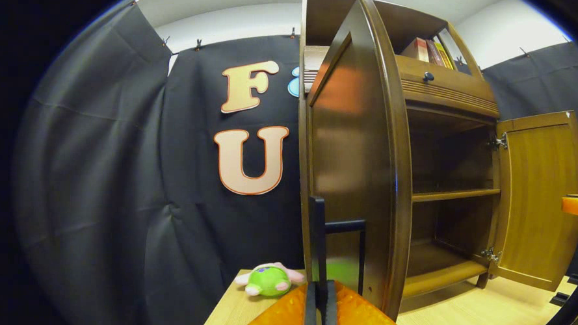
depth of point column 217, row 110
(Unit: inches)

Maybe 35.0 in.

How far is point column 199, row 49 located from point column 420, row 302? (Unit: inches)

approx 62.8 in

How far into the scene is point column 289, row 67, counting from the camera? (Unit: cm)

94.3 cm.

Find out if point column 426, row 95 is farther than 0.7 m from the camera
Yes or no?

no

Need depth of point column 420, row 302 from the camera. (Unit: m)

0.356 m.

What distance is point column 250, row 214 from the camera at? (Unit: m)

Approximately 0.856 m.

